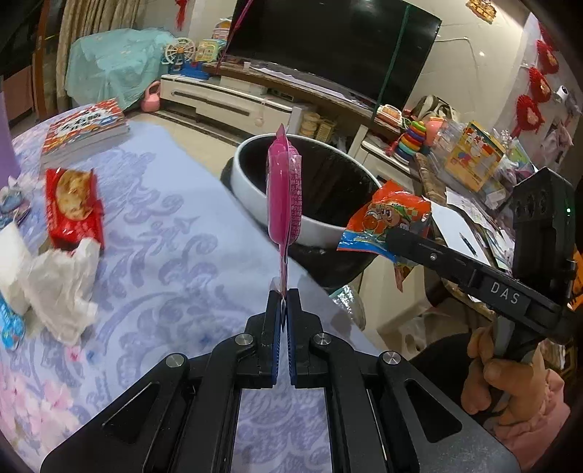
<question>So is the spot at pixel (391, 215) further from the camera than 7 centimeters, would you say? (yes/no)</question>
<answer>yes</answer>
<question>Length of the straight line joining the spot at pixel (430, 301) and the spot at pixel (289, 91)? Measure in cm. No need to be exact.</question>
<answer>118 centimeters</answer>
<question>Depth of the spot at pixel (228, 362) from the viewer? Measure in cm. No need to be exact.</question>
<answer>7 centimeters</answer>
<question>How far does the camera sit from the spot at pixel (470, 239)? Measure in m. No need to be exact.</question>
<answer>0.40 meters</answer>
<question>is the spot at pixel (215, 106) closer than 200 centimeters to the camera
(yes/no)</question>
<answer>yes</answer>
